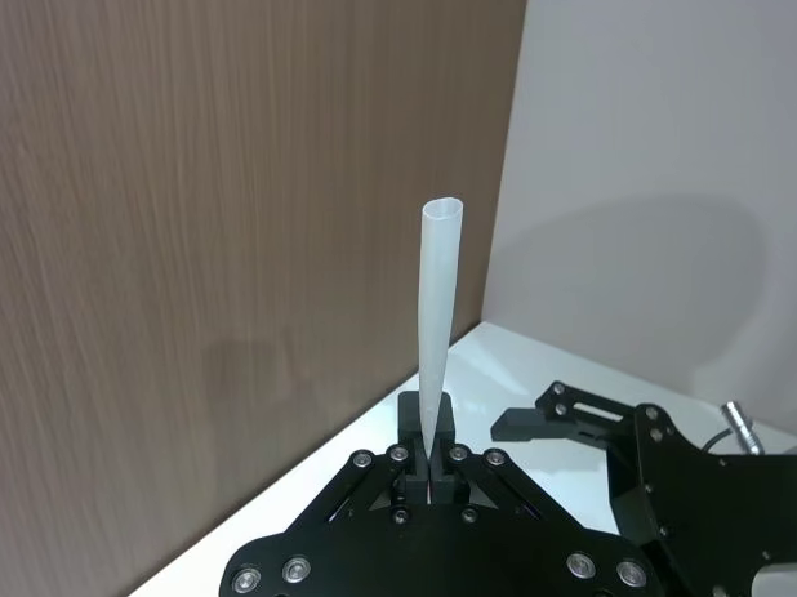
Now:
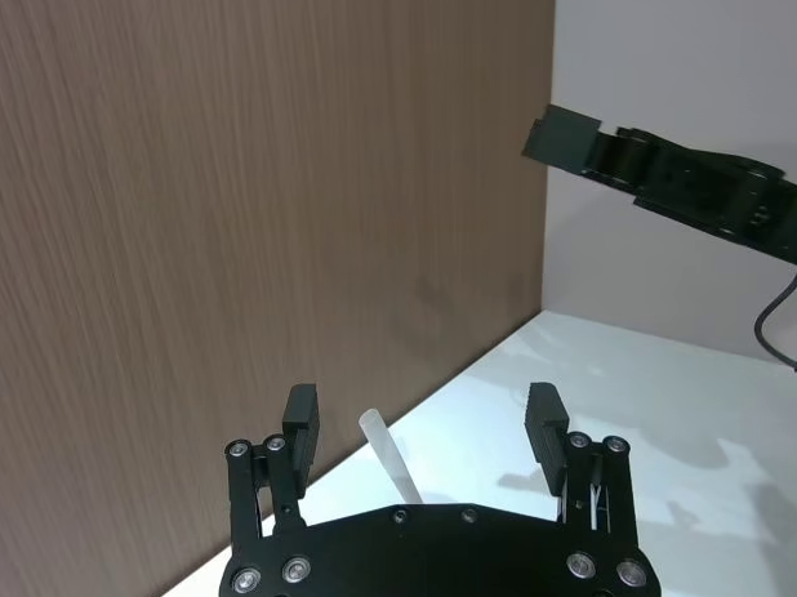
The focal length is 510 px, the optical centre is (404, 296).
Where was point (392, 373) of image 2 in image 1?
[329, 395]
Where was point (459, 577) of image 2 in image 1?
on the gripper
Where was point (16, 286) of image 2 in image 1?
out of view
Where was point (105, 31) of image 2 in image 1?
[29, 75]
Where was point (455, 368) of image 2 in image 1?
[392, 383]
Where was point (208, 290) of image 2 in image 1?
[140, 336]
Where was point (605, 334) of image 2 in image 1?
[538, 353]
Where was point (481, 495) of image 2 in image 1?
hidden
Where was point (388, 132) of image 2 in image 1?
[342, 163]
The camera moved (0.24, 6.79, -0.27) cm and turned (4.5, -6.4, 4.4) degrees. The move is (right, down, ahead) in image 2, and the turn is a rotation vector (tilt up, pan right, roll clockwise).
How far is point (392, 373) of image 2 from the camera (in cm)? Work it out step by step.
In image 1: (329, 395)
Lens distortion: small
Corrected for the turn = (329, 395) rotated by (-4.5, 6.4, -4.4) degrees = (395, 440)
Shift in y = 440 - 373 = 67 px
Pixels from centre = 440 - 296 = 144 px
Depth = (focal length * move down - pixels from centre * move ahead) / shift = (510 * 6.79 - 144 * (-0.27)) / 67 = (3462.9 - (-38.88)) / 67 = 3501.78 / 67 = 52.3 cm
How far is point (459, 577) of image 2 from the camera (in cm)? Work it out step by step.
In image 1: it moves with the camera, so can't triangulate
Depth by eye ≈ 12.0 cm
